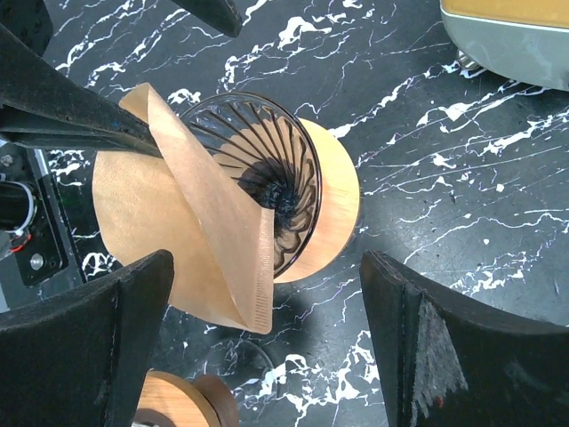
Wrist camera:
1. Can you see whether the point at (462, 338) or the point at (229, 398) is farther from the camera?
The point at (229, 398).
2. Is the point at (541, 39) at a shallower depth than the point at (244, 44)? Reply YES or NO.
YES.
3. how far away is the point at (492, 46) from the camera in this shot
Give it in inches.
10.0 in.
4. Can you tell me whether the point at (381, 311) or the point at (322, 85) is closer to the camera?
The point at (381, 311).
5. Estimate the true distance between the point at (244, 44) and the point at (229, 398). Give it in inches.
13.9 in.
